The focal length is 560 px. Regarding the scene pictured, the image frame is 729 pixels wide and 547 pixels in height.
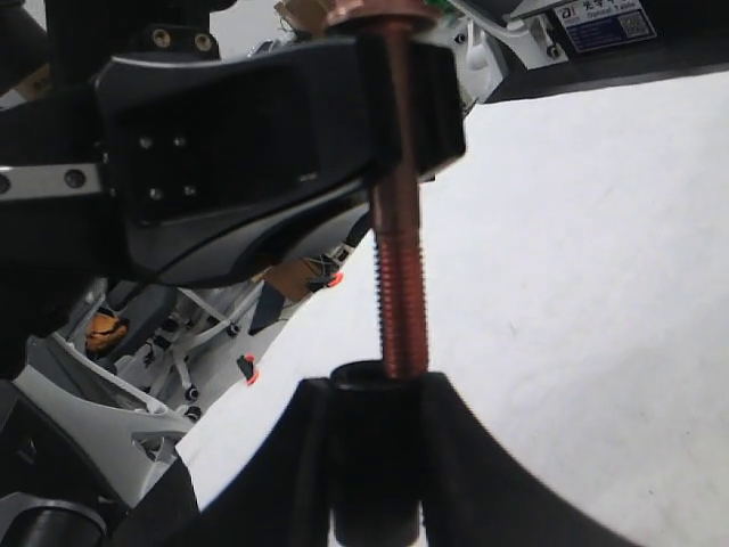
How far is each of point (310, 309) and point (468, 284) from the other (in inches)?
9.22

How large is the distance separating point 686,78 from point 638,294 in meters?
0.243

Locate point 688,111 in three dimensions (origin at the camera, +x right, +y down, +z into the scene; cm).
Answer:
(26.3, -11.3, 46.3)

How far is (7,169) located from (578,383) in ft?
1.064

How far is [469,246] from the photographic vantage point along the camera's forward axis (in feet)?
1.765

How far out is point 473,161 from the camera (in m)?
0.651

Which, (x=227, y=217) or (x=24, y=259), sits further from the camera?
(x=24, y=259)

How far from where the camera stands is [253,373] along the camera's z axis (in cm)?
65.3

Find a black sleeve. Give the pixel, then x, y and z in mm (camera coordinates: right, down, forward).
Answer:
[375, 467], at (1, 40, 104)

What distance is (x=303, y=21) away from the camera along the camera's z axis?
2033mm

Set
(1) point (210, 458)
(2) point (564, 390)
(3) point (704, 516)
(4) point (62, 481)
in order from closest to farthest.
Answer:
(3) point (704, 516) < (2) point (564, 390) < (1) point (210, 458) < (4) point (62, 481)

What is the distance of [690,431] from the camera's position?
29.0 centimetres

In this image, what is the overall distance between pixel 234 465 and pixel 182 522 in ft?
0.222

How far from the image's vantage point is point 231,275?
0.152 meters

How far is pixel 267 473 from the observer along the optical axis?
0.082 meters

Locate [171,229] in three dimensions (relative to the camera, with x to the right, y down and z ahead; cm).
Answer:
(-4.5, -0.5, 13.0)

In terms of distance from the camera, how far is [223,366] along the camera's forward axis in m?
2.377
